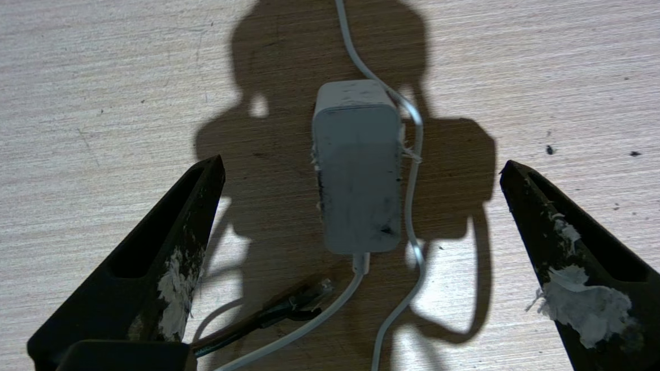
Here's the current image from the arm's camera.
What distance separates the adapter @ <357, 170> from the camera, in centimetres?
12.3 cm
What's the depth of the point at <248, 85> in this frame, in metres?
0.174 m
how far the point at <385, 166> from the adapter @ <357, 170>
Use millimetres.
9 mm
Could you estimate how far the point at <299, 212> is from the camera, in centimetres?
18.2 cm
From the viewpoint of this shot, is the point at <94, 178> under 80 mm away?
no
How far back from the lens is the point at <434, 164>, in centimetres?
18.0 cm
